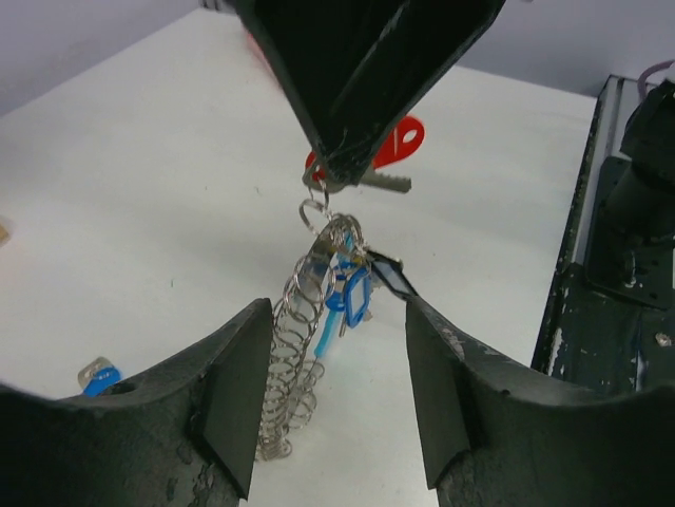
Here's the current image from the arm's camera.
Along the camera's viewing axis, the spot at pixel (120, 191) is 45.1 centimeters out.
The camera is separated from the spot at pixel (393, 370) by 32.1 centimeters.
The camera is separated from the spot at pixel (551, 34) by 58.4 centimeters.
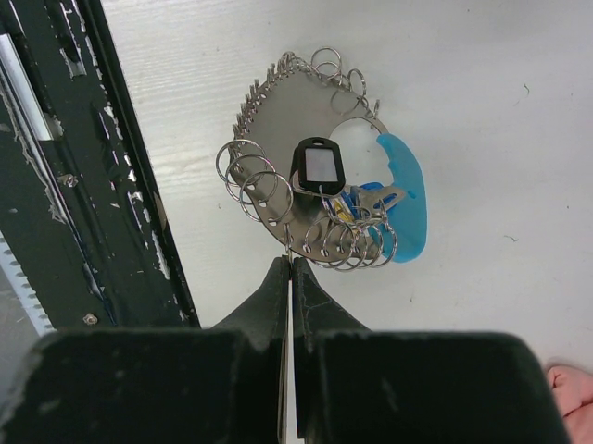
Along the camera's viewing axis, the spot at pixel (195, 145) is 27.8 centimeters out.
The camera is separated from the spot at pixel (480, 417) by 3.0 centimeters.
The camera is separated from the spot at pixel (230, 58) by 25.7 centimeters.
